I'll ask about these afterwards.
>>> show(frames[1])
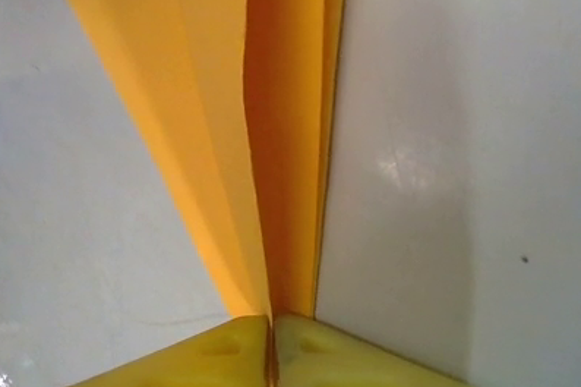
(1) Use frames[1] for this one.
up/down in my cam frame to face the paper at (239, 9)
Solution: up
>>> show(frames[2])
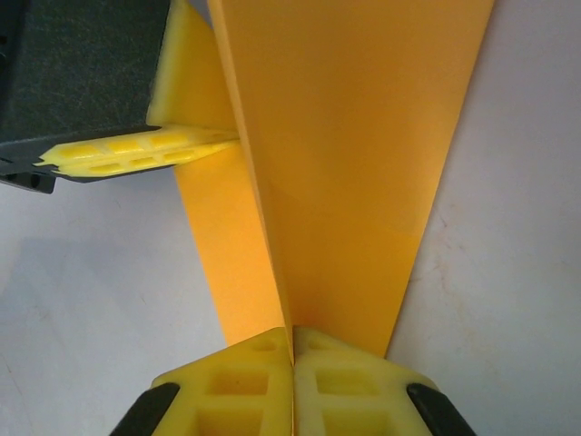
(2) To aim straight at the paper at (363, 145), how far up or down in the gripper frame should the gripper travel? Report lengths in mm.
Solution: up by 49 mm
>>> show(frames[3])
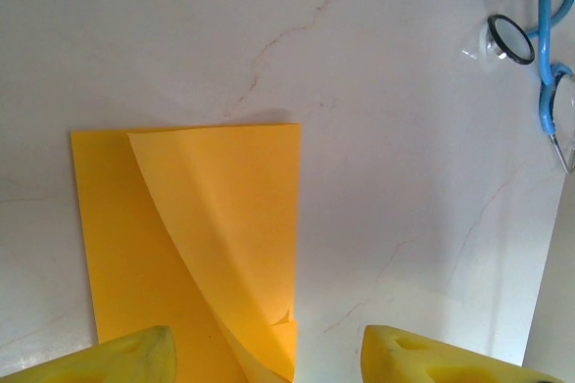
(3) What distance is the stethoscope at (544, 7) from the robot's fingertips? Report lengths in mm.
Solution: 394 mm
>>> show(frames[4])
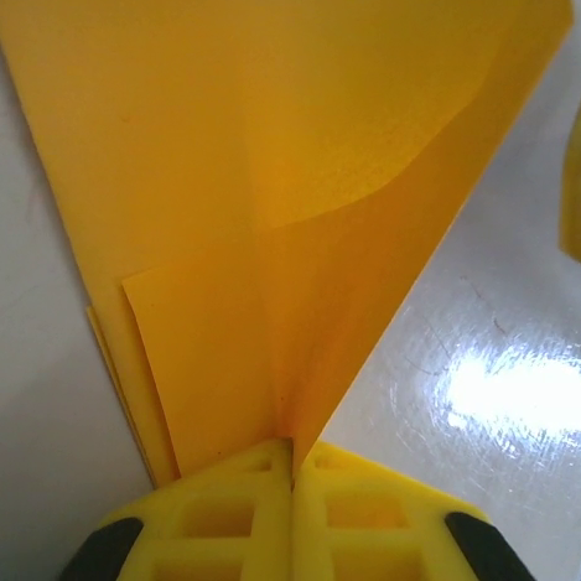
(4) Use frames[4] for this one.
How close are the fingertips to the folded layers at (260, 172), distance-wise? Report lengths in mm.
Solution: 57 mm
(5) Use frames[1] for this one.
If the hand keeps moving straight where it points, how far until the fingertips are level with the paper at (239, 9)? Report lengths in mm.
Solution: 12 mm
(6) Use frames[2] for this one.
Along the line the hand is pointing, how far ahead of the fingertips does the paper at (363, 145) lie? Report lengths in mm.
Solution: 15 mm
